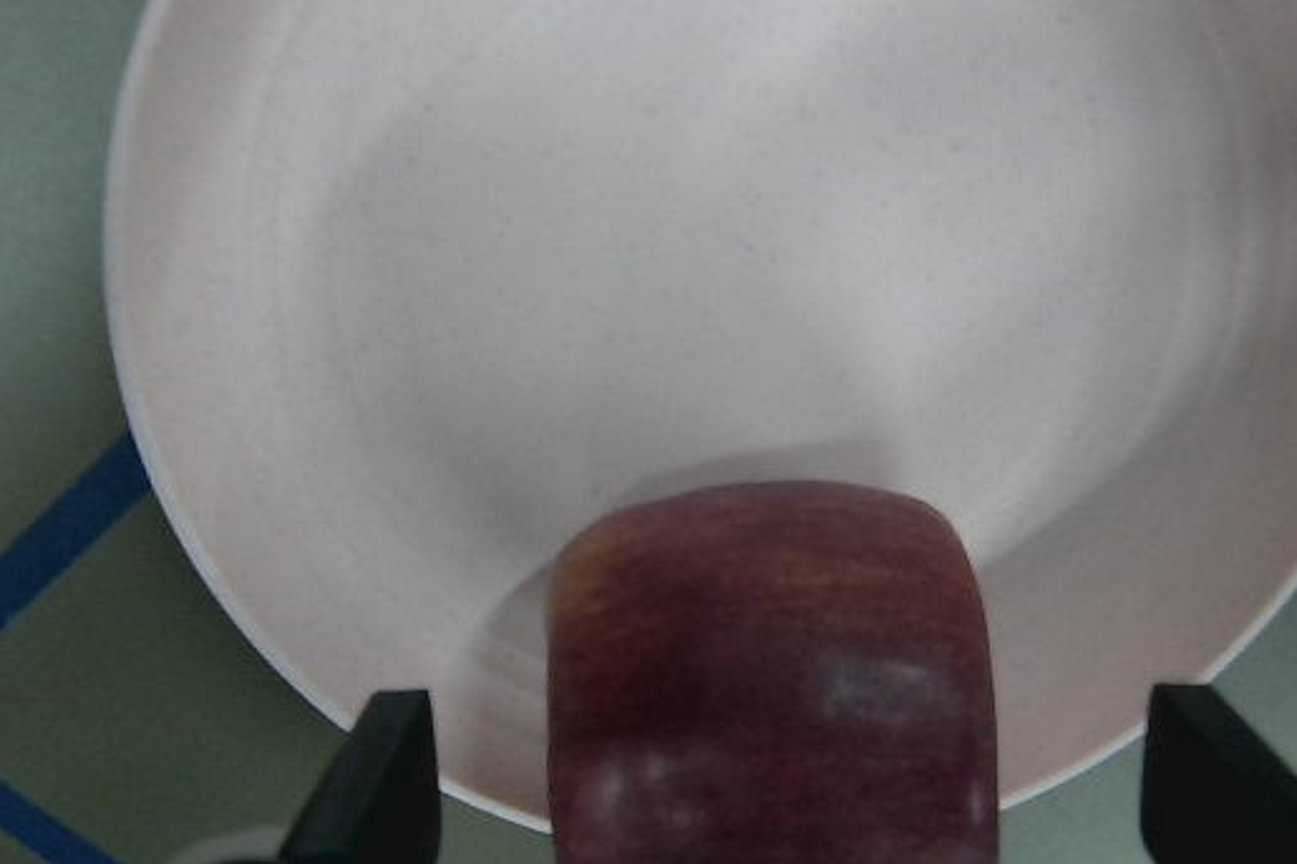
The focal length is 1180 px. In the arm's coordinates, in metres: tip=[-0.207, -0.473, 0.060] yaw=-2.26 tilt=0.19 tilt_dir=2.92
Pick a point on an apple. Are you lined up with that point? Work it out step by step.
Apple: at (769, 759)
Going straight down, the gripper lands at: (785, 725)
Gap right in the picture ≈ -0.003 m
Gap up in the picture ≈ 0.001 m
Picture right, in the arm's axes = (cos(yaw), sin(yaw)) = (cos(-2.26), sin(-2.26)) = (-0.636, -0.772)
Picture up, in the arm's axes = (-sin(yaw), cos(yaw)) = (0.772, -0.636)
Move = gap right * picture right + gap up * picture up = -0.003 * (-0.636, -0.772) + 0.001 * (0.772, -0.636) = (0.003, 0.002) m
Goal = tip + move = (-0.207, -0.473) + (0.003, 0.002) = (-0.204, -0.471) m
Length of the move = sqrt(0.003^2 + 0.002^2) = 0.004 m
Lined up (within 0.02 m)? 0.004 < 0.02, so yes
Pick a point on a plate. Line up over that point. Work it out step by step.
Plate: at (756, 217)
Going straight down, the gripper lands at: (785, 725)
Gap right in the picture ≈ 0.003 m
Gap up in the picture ≈ 0.057 m
Picture right, in the arm's axes = (cos(yaw), sin(yaw)) = (cos(-2.26), sin(-2.26)) = (-0.636, -0.772)
Picture up, in the arm's axes = (-sin(yaw), cos(yaw)) = (0.772, -0.636)
Move = gap right * picture right + gap up * picture up = 0.003 * (-0.636, -0.772) + 0.057 * (0.772, -0.636) = (0.042, -0.039) m
Goal = tip + move = (-0.207, -0.473) + (0.042, -0.039) = (-0.165, -0.512) m
Length of the move = sqrt(0.042^2 + (-0.039)^2) = 0.057 m
Lined up before the move (within 0.02 m)? 0.057 >= 0.02, so no
